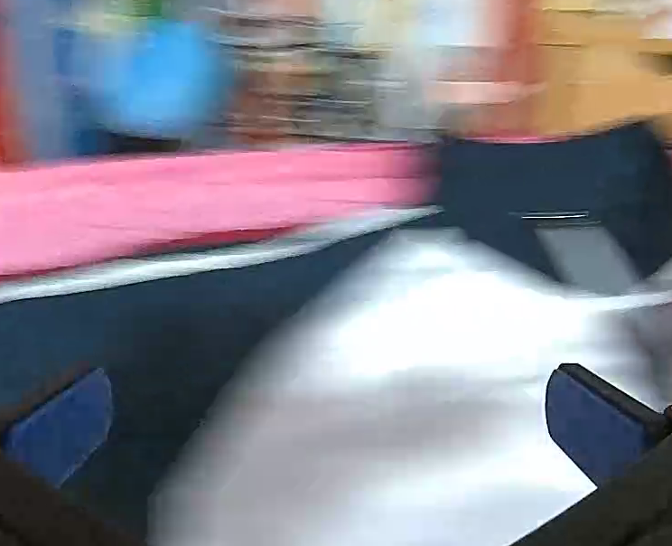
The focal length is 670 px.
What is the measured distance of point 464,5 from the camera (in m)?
0.440

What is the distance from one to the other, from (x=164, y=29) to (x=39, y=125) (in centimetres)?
10.6

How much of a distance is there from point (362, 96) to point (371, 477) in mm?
306

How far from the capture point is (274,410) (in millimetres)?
248

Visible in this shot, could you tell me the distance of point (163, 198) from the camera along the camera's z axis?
0.388 meters

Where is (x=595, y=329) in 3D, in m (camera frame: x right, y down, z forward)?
(0.117, 0.027, 0.289)

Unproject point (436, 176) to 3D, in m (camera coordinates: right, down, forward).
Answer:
(0.056, -0.053, 0.370)

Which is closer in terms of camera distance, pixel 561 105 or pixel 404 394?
pixel 404 394

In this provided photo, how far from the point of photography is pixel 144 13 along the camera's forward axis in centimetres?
38.7

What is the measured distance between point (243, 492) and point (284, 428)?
32 mm

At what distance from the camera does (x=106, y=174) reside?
39.5 cm

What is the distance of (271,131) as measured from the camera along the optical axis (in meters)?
0.454

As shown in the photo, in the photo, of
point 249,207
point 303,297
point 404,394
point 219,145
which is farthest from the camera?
point 219,145

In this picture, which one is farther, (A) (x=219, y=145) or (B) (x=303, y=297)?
(A) (x=219, y=145)

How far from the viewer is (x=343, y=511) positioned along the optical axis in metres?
0.214

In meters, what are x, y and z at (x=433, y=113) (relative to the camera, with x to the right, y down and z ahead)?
(0.067, -0.109, 0.453)

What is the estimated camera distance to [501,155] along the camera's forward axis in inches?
15.56

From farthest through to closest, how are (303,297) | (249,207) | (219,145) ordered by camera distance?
(219,145), (249,207), (303,297)

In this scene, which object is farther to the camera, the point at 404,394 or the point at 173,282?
the point at 173,282

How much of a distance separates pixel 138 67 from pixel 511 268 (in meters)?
0.238

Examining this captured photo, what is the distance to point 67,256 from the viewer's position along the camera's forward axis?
33.7cm

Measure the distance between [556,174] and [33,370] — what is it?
0.998 feet

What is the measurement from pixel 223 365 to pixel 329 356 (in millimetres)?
42
